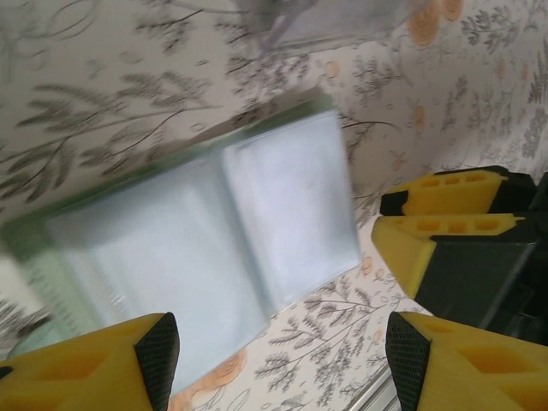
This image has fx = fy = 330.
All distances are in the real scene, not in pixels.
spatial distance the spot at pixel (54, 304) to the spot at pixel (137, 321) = 65 mm.
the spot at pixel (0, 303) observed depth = 117 mm.
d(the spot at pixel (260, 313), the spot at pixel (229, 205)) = 61 mm.
